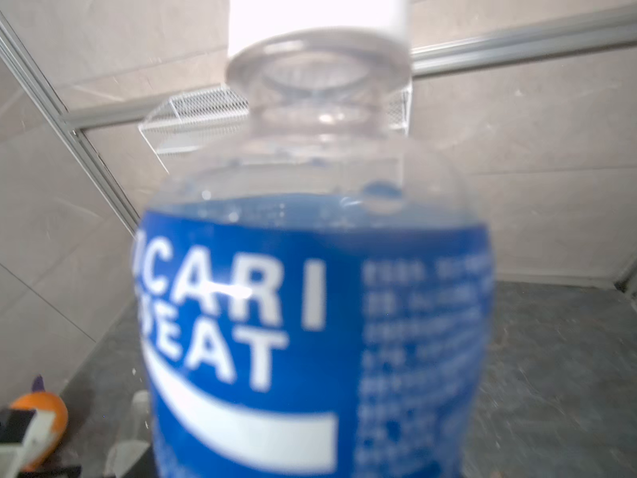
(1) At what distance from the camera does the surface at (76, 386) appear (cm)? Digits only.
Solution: 55.5
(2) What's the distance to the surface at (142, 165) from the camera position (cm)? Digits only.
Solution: 64.9
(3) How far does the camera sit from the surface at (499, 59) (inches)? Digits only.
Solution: 15.1
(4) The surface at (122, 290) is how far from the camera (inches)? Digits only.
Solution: 30.2
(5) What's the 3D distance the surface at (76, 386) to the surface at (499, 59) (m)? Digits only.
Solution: 0.967
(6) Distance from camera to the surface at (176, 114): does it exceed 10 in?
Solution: Yes.
